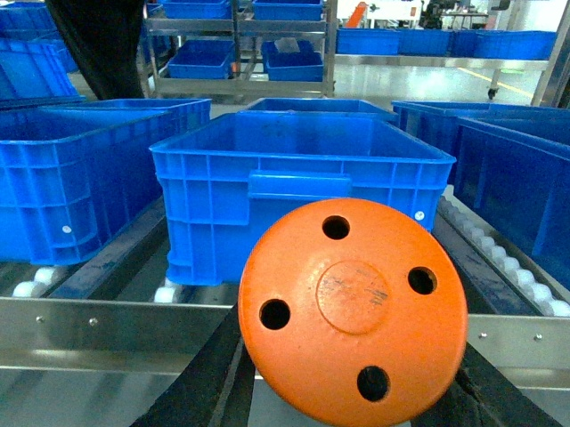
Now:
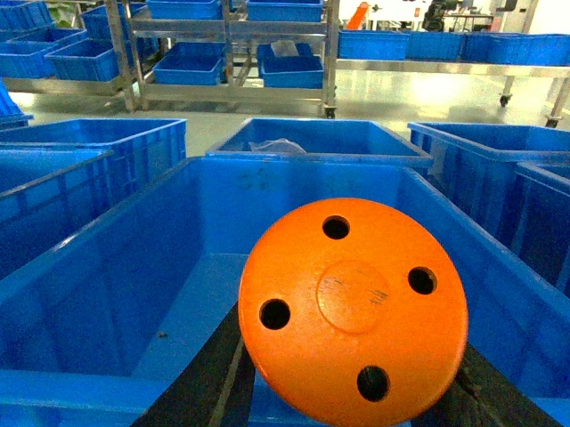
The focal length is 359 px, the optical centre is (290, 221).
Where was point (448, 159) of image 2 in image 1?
[418, 124]
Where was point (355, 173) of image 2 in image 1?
[344, 123]
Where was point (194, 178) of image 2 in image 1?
[229, 127]
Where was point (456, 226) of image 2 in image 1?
[401, 138]
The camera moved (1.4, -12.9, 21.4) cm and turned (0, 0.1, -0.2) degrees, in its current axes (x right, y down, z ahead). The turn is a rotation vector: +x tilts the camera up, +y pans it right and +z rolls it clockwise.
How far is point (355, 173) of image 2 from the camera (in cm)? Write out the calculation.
In image 1: (344, 123)
Lens distortion: small
Without the rotation = (344, 123) rotated by (0, -0.1, 0.2) degrees = (344, 123)
Shift in y = 123 - 173 = -50 px
Pixels from centre = 123 - 221 = -98 px
Depth = (focal length * move down - pixels from centre * move ahead) / shift = (359 * (-12.9) - (-98) * 21.4) / (-50) = (-4631.1 - (-2097.2)) / (-50) = -2533.9 / (-50) = 50.7 cm
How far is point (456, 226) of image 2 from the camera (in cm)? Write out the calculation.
In image 1: (401, 138)
Lens distortion: small
Without the rotation = (401, 138) rotated by (0, -0.1, 0.2) degrees = (401, 138)
Shift in y = 138 - 226 = -88 px
Pixels from centre = 138 - 221 = -83 px
Depth = (focal length * move down - pixels from centre * move ahead) / shift = (359 * (-12.9) - (-83) * 21.4) / (-88) = (-4631.1 - (-1776.2)) / (-88) = -2854.9 / (-88) = 32.4 cm
